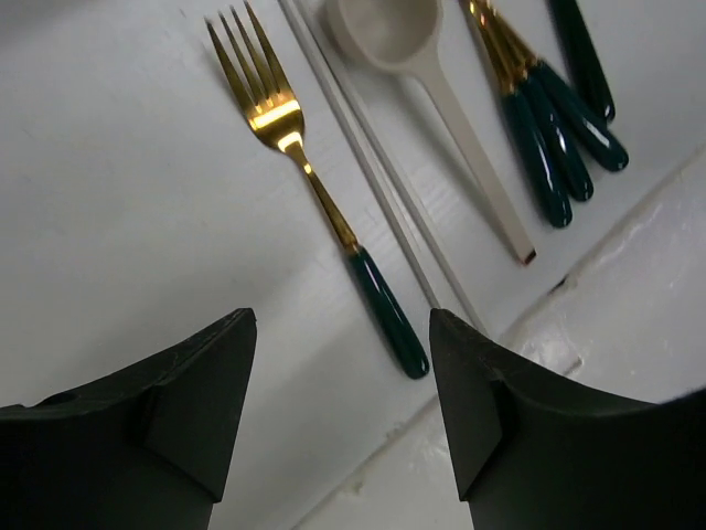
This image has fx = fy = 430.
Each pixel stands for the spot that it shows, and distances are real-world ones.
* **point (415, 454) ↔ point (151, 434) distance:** 201 mm
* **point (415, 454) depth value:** 248 mm
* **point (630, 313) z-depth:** 288 mm
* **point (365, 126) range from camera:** 203 mm
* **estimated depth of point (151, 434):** 76 mm
